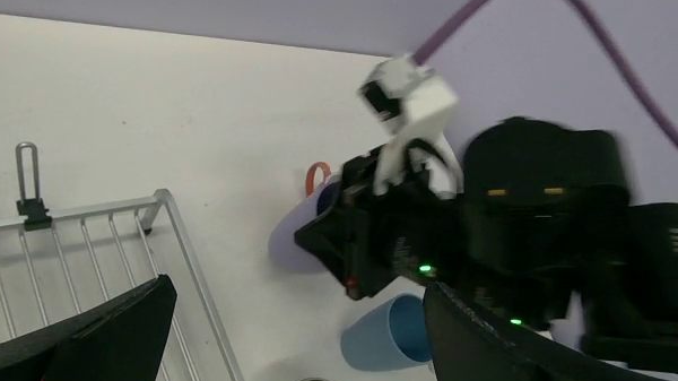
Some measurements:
The dish rack near x=34, y=268 stays where it is. Does the blue cup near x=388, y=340 need to be moved left or right to reach it? Format: JSON Answer: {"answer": "left"}
If the dish rack near x=34, y=268 were slid to the blue cup, which way would it move in the image, down or up? Format: JSON Answer: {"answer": "down"}
If the gripper travels 30 cm the way it's pointing, do its fingertips pass the point level with the blue cup? Format: JSON Answer: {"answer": true}
